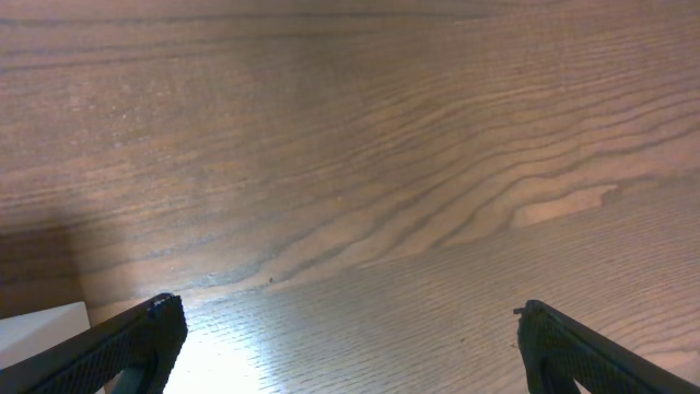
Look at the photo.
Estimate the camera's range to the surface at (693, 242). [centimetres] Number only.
36.5
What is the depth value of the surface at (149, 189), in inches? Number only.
10.4
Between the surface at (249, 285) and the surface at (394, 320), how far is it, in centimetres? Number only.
12.5
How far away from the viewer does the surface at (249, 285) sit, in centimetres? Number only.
28.0
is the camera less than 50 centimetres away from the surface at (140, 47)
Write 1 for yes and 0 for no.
1
